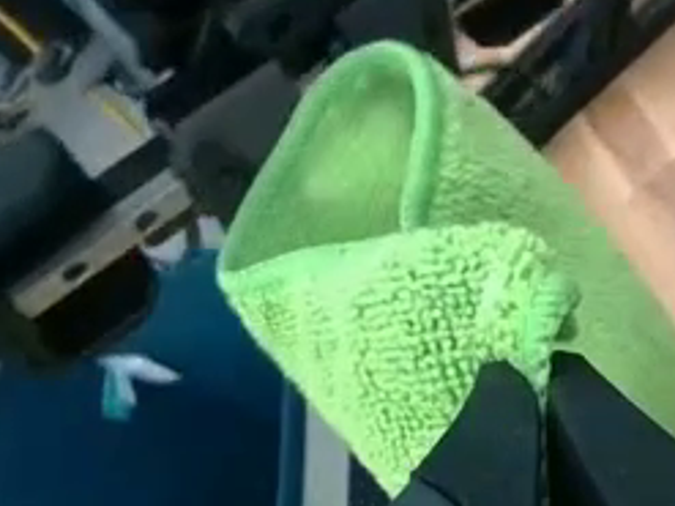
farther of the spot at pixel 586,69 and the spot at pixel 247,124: The spot at pixel 586,69.
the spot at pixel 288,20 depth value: 21.5 cm.
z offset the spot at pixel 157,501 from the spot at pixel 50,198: 36.1 cm.
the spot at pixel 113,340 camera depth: 24.0 cm.
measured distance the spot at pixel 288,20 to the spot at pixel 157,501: 41.6 cm.
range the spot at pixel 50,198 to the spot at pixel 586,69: 47.9 cm.
